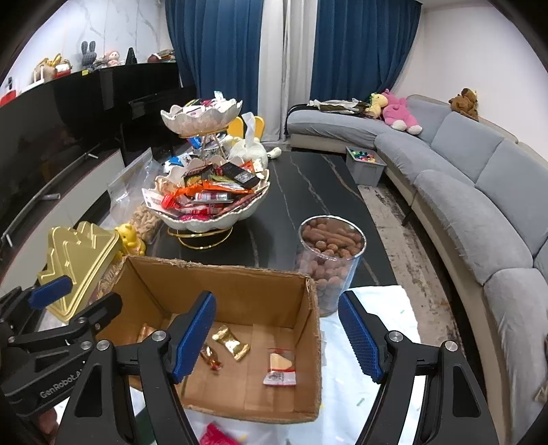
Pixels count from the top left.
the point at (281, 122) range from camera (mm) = 2144
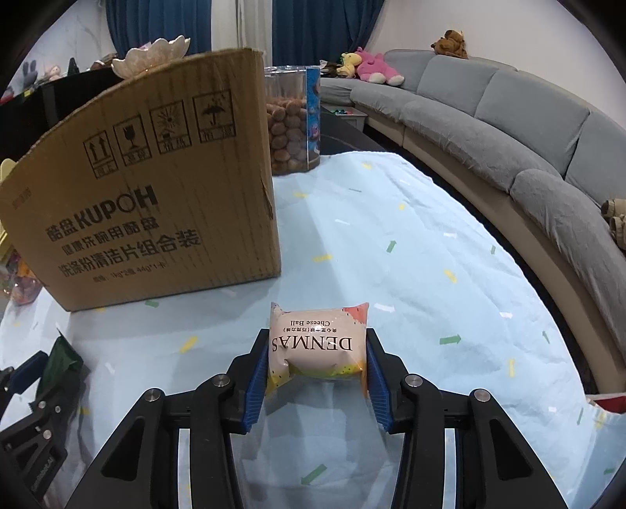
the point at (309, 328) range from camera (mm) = 100
